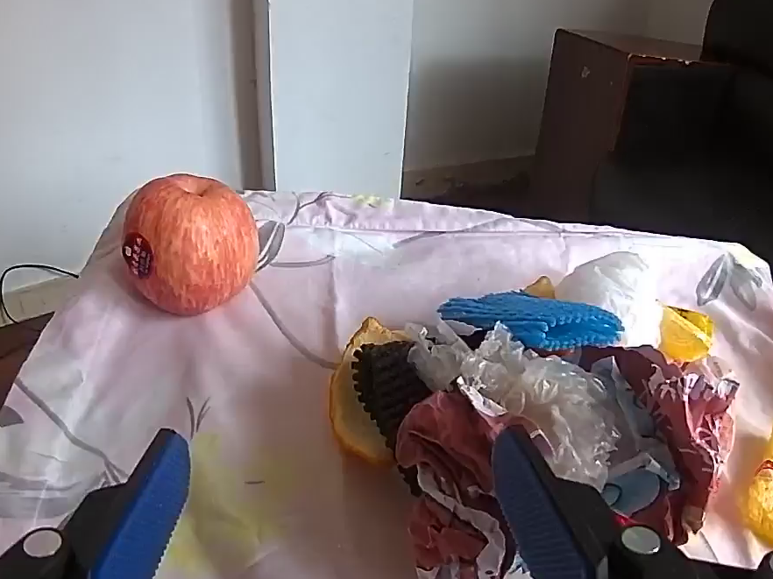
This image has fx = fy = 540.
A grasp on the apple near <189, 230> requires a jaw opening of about 3.0 in.
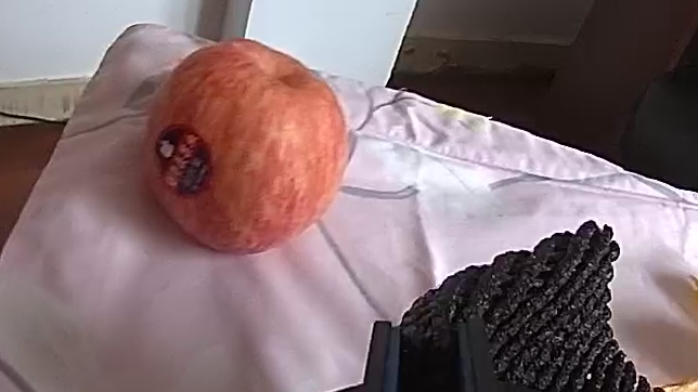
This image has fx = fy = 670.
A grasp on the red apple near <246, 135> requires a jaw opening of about 3.1 in.
